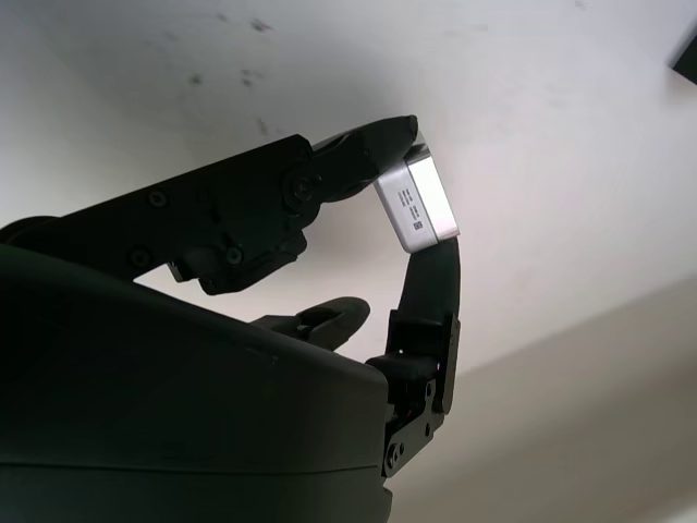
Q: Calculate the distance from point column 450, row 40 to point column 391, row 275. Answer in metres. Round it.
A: about 0.17 m
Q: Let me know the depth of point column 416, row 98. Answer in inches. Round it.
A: about 8 in
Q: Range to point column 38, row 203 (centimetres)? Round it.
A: about 18 cm
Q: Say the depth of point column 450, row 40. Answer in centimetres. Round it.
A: about 19 cm
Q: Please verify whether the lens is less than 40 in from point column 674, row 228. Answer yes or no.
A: yes
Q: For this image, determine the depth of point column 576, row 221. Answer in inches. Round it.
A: about 14 in
